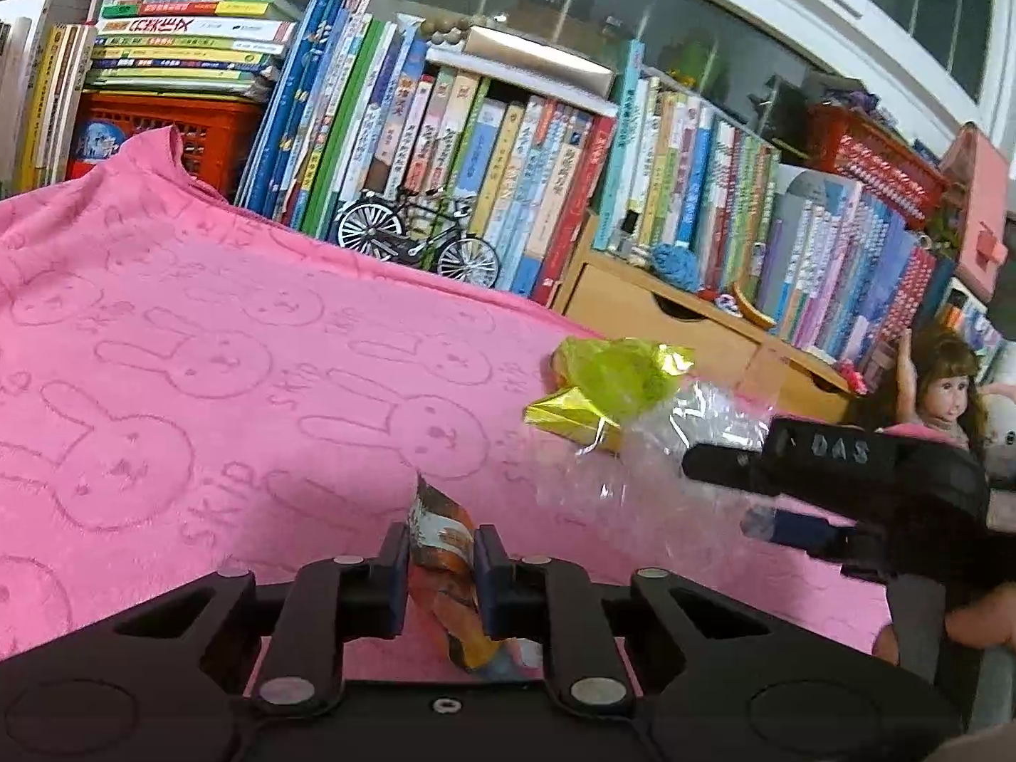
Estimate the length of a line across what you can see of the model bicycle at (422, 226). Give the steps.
True span ~ 15.3 cm
Edge pixels: (347, 206), (489, 244)
Span in the image = sqrt((489 - 347)**2 + (244 - 206)**2) = 147 px
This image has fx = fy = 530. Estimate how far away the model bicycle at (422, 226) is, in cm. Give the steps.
Depth = focal length * true span / span in the image = 530 * 15.3 / 147 = 55.2 cm
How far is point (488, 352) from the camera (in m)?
0.415
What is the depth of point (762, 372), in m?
0.545
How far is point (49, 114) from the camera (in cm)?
36.5
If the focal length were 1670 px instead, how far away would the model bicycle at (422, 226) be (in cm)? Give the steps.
Depth = focal length * true span / span in the image = 1670 * 15.3 / 147 = 173.8 cm
